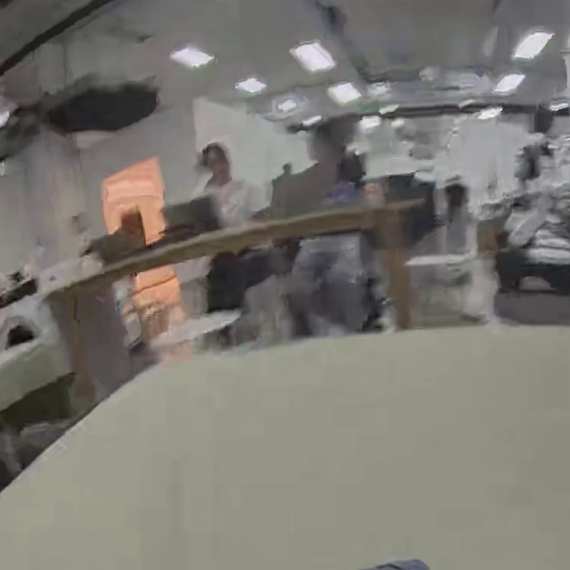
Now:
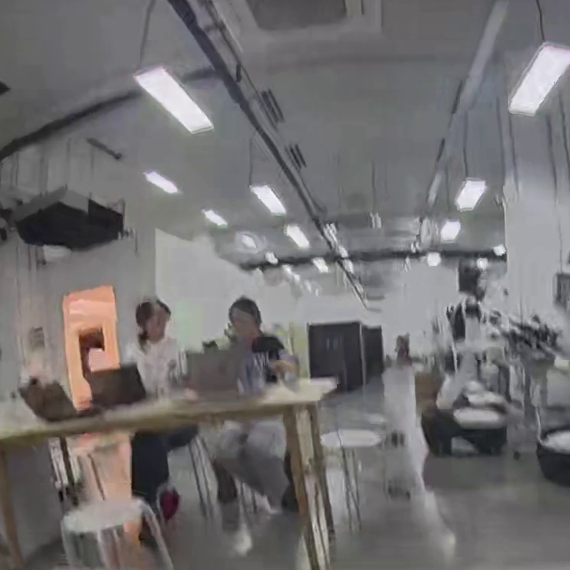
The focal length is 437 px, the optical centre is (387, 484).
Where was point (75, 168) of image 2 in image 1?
[99, 56]
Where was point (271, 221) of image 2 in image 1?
[314, 81]
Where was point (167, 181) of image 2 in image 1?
[199, 54]
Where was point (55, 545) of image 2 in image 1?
hidden
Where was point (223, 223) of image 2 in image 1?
[261, 89]
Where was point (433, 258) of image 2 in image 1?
[488, 112]
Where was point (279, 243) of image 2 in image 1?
[322, 104]
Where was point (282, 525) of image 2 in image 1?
hidden
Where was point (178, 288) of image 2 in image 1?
hidden
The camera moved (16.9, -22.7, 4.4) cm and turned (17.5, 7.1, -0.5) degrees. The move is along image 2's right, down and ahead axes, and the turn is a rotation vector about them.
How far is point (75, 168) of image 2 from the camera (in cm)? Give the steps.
In image 1: (99, 56)
Lens distortion: too large to triangulate
Depth ≈ 472.0 cm
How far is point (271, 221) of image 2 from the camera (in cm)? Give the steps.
In image 1: (314, 81)
Lens distortion: too large to triangulate
Depth ≈ 705.3 cm
